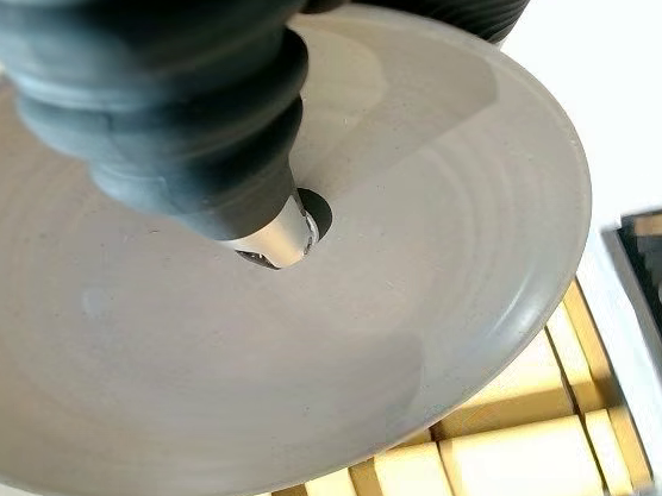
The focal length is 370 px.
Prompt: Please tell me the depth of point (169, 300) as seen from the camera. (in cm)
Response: About 14.8 cm.

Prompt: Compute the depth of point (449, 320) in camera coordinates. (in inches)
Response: About 7.5 in.

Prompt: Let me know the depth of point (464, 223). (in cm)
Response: About 15.3 cm.

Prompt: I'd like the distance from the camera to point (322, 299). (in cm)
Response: About 16.9 cm.

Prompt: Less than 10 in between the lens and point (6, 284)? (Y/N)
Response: Y.

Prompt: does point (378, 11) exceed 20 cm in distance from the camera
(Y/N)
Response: N.

